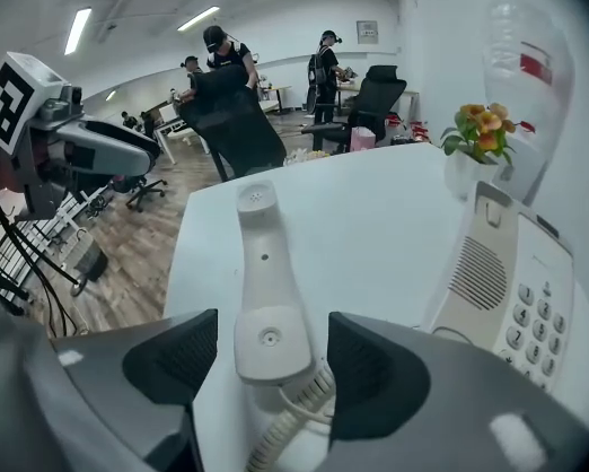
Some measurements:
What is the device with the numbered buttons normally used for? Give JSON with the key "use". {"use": "making and receiving phone calls"}
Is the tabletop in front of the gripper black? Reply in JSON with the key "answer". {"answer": "no"}
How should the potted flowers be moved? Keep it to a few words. Hold the pot, keep it upright
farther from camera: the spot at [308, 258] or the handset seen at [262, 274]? It would be the spot at [308, 258].
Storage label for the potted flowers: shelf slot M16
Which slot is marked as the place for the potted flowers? The potted flowers go in slot M16.
